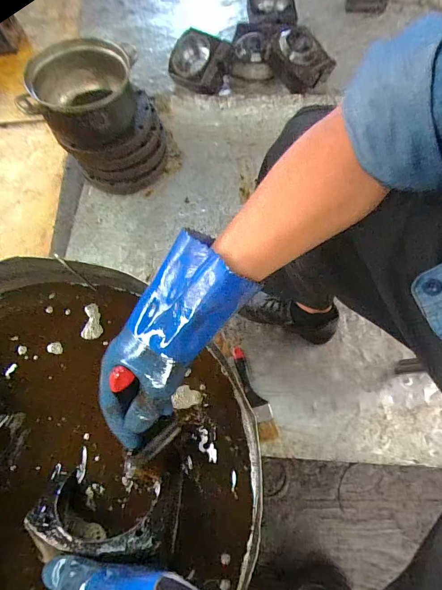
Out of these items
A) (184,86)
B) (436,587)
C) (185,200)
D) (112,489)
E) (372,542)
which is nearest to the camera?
(436,587)

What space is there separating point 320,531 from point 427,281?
1.864 feet

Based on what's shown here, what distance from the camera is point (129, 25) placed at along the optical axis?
4.850ft

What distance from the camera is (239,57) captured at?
1.289 metres

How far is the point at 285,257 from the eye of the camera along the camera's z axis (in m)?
0.333

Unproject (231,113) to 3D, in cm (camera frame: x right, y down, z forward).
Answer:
(3.6, -59.9, 115.3)

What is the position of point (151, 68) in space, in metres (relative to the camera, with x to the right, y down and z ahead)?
(-0.266, -0.867, 1.333)

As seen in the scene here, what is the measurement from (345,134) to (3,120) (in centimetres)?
146.1

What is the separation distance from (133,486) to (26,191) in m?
1.013

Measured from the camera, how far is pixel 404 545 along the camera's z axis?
67.0 centimetres

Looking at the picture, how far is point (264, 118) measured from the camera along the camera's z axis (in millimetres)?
1163

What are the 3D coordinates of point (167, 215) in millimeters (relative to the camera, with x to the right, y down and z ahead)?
(-153, -230, 1002)

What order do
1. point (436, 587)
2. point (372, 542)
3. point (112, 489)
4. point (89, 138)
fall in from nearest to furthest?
point (436, 587)
point (112, 489)
point (372, 542)
point (89, 138)

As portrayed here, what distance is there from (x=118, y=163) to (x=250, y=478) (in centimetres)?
85.9

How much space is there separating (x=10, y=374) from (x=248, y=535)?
0.389m

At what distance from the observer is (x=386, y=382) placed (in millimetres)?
785

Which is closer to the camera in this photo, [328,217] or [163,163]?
[328,217]

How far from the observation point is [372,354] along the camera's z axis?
814 mm

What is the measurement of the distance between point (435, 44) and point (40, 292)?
1.829 feet

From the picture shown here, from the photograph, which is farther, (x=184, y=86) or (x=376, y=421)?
(x=184, y=86)

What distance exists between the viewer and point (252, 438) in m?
0.452

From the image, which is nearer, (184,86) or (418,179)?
(418,179)

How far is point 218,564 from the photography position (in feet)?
1.318
